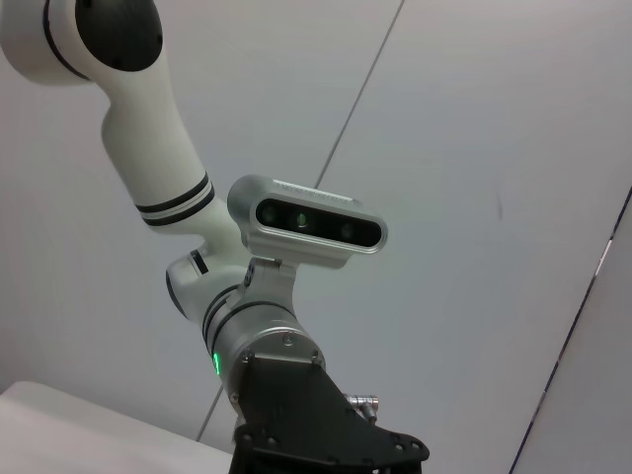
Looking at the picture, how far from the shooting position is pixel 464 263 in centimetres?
87.4

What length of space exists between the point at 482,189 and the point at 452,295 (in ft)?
0.528

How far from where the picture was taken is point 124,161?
0.444m

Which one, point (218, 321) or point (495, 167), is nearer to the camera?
point (218, 321)

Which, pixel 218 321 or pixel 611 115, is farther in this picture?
pixel 611 115

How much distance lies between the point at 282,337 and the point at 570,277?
66.8 cm

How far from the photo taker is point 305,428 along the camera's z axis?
0.899 ft

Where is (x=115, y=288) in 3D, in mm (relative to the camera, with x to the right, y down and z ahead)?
(-282, 68, 816)

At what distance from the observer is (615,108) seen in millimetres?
881

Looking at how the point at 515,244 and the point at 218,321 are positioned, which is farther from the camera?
the point at 515,244

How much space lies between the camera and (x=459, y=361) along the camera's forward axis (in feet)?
2.902

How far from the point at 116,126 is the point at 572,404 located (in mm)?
704

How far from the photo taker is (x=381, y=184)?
0.848m

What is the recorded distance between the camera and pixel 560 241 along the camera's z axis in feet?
2.918

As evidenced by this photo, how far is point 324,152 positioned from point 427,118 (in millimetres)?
155

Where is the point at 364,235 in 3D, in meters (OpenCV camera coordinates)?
(0.027, -0.002, 0.379)

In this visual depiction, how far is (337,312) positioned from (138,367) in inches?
11.23

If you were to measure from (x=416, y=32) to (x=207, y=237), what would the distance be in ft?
1.667

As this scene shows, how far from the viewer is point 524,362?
89.6cm

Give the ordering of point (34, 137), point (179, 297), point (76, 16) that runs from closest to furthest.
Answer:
point (76, 16)
point (179, 297)
point (34, 137)

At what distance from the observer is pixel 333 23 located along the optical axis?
823 mm

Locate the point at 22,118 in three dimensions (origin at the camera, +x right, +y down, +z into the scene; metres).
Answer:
(-0.387, -0.154, 0.777)

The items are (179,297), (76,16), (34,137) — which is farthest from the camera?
(34,137)
